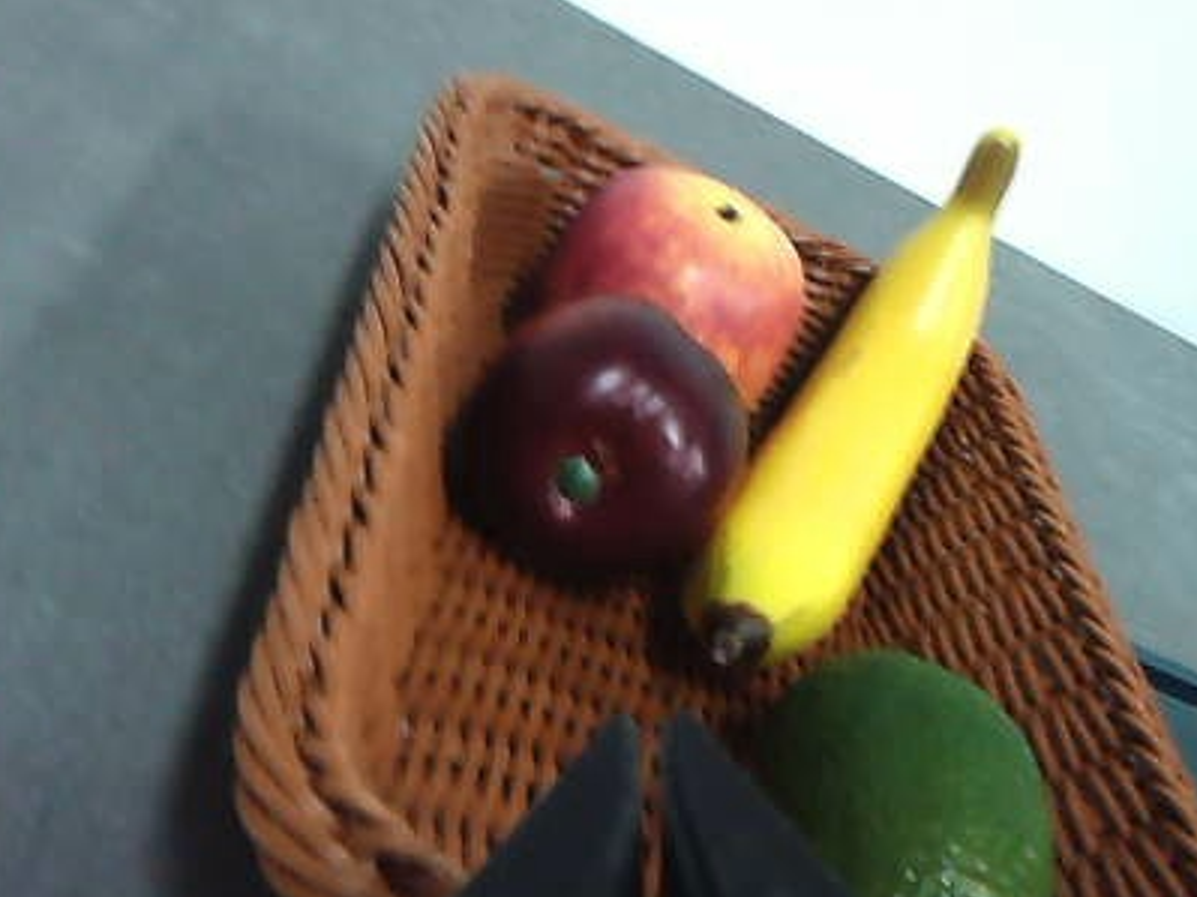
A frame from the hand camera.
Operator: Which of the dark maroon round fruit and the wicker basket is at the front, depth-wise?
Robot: the wicker basket
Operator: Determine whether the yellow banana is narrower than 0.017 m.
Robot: no
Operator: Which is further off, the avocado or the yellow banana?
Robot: the yellow banana
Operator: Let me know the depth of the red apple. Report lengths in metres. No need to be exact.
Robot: about 0.34 m
